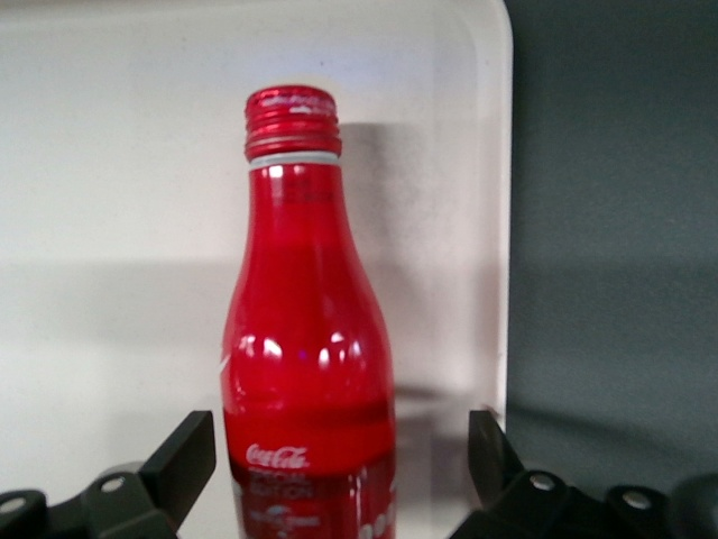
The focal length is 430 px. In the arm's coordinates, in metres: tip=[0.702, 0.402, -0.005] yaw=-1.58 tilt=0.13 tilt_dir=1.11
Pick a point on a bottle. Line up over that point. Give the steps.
Bottle: pixel (307, 382)
Spot straight below the gripper: (337, 418)
Gap right in the picture ≈ 0.000 m
Gap up in the picture ≈ 0.026 m
Picture right, in the arm's axes = (cos(yaw), sin(yaw)) = (cos(-1.58), sin(-1.58)) = (-0.009, -1.000)
Picture up, in the arm's axes = (-sin(yaw), cos(yaw)) = (1.000, -0.009)
Move = gap right × picture right + gap up × picture up = 0.000 × (-0.009, -1.000) + 0.026 × (1.000, -0.009) = (0.026, 0.000) m
New position = tip + move = (0.702, 0.402) + (0.026, 0.000) = (0.728, 0.402) m
Distance to move = √(0.026² + 0.000²) = 0.026 m
Already lined up (within 0.02 m)? 0.026 ≥ 0.02, so no
